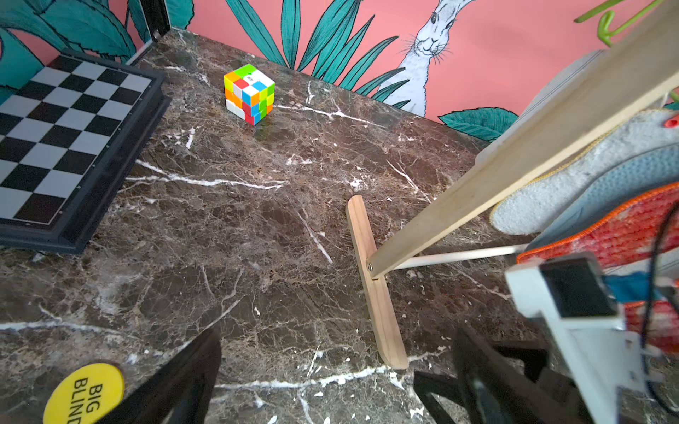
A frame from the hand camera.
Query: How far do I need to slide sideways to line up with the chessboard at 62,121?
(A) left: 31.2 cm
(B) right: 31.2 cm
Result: A
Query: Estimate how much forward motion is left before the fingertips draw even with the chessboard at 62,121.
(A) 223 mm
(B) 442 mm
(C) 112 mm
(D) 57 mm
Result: A
